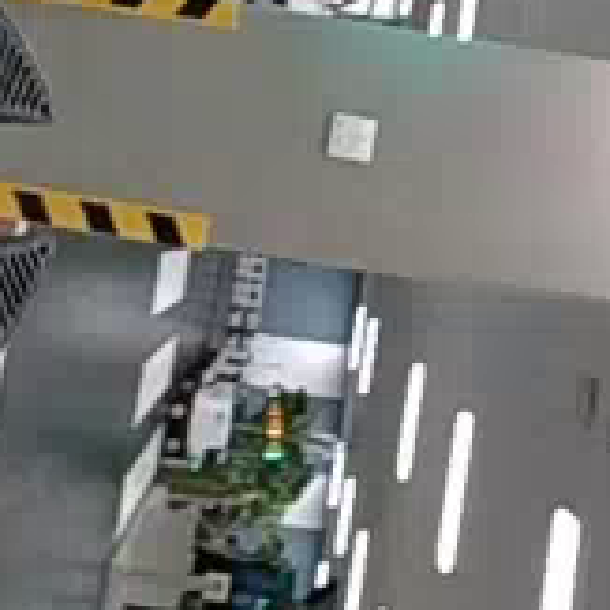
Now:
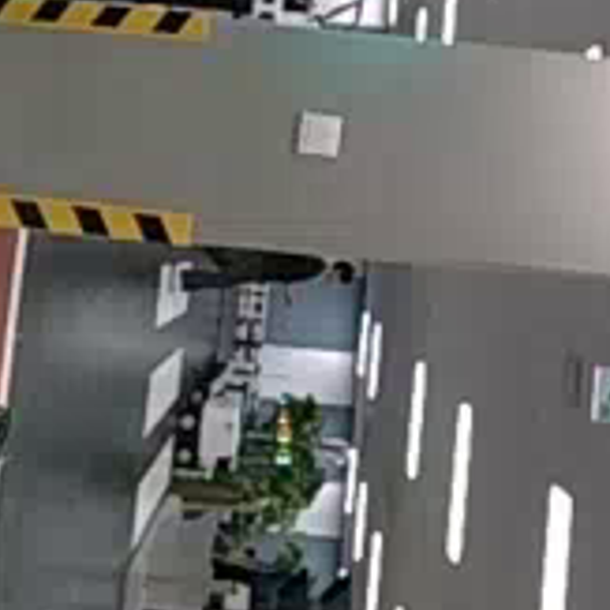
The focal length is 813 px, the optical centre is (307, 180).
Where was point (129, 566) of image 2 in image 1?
[112, 557]
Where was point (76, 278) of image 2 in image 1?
[75, 264]
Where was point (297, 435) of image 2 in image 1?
[287, 430]
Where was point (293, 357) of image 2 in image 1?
[285, 346]
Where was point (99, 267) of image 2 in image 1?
[99, 253]
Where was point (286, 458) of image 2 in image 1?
[275, 453]
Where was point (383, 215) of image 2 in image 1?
[416, 228]
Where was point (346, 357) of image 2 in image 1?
[337, 349]
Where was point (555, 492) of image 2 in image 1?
[562, 514]
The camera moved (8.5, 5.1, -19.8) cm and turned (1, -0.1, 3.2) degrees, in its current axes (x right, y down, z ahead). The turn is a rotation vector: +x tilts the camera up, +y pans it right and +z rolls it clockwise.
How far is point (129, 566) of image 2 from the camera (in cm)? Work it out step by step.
Same point in image 1: (112, 557)
Lens distortion: small
Without the rotation = (112, 557) rotated by (-1, 0.1, -3.2) degrees = (134, 585)
Parallax in y = 585 - 566 = 19 px
Pixels from centre = 585 - 180 = 405 px
Depth = (focal length * move down - pixels from centre * move ahead) / parallax = (813 * 5.1 - 405 * (-19.8)) / 19 = (4146.3 - (-8019)) / 19 = 12165.3 / 19 = 640.3 cm
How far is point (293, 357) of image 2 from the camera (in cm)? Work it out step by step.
Same point in image 1: (285, 346)
Lens distortion: small
Without the rotation = (285, 346) rotated by (-1, 0.1, -3.2) degrees = (296, 362)
Parallax in y = 362 - 357 = 5 px, too small to triangulate
Estimated depth ≈ 1226.9 cm
